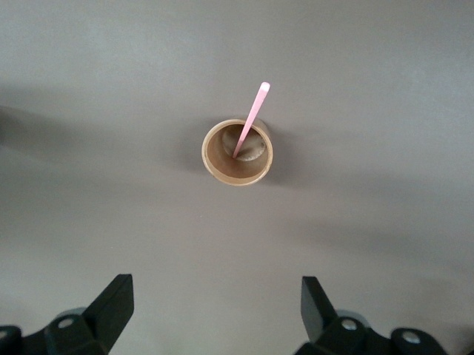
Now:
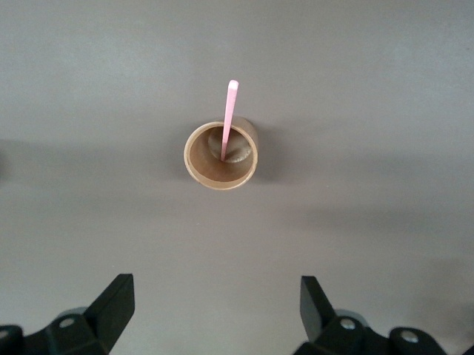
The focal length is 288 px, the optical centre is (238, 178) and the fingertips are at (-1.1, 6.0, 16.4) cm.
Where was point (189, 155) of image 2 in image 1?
[207, 148]
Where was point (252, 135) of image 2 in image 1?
[269, 137]
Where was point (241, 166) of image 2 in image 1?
[252, 165]
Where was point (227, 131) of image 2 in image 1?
[247, 130]
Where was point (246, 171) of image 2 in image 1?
[259, 170]
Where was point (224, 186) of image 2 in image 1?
[236, 181]
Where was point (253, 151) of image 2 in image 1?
[269, 152]
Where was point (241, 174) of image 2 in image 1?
[254, 173]
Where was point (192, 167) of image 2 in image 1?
[208, 160]
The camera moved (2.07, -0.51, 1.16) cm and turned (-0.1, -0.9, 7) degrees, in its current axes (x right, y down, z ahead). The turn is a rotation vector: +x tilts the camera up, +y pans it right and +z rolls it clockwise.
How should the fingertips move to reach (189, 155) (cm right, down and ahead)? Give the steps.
In image 1: (207, 148)
Lens distortion: small
With the camera's turn undone = (207, 148) rotated by (0.1, 0.9, -7) degrees = (208, 151)
Shift in x = 208 - 189 = 19 px
Pixels from centre = 208 - 238 = -30 px
Depth = (focal length · move right - pixels from centre · move ahead) / shift = (288 · 2.07 - (-30) · 1.16) / 19 = (596.16 - (-34.8)) / 19 = 630.96 / 19 = 33.2 cm
Right of the camera = (x - centre x) · depth / focal length = (189 - 238) · 33.2 / 288 = -5.6 cm
Down from the camera = (y - centre y) · depth / focal length = (155 - 178) · 33.2 / 288 = -2.7 cm
From the fingertips = (right, down, depth) - fingertips = (-5.6, -2.7, 33.2) - (-1.1, 6.0, 16.4) = (-4.5, -8.7, 16.8) cm
Is that point where the fingertips would close? no
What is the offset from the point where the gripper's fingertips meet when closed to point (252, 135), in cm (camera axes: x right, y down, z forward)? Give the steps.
In image 1: (269, 137)
Lens distortion: small
With the camera's turn undone = (269, 137) rotated by (0.1, 0.9, -7) degrees = (268, 133)
Shift in x = 268 - 252 = 16 px
Pixels from centre = 268 - 238 = 30 px
Depth = (focal length · move right - pixels from centre · move ahead) / shift = (288 · 2.07 - 30 · 1.16) / 16 = (596.16 - 34.8) / 16 = 561.36 / 16 = 35.1 cm
Right of the camera = (x - centre x) · depth / focal length = (252 - 238) · 35.1 / 288 = 1.7 cm
Down from the camera = (y - centre y) · depth / focal length = (135 - 178) · 35.1 / 288 = -5.2 cm
From the fingertips = (right, down, depth) - fingertips = (1.7, -5.2, 35.1) - (-1.1, 6.0, 16.4) = (2.8, -11.2, 18.7) cm
Is that point where the fingertips would close? no
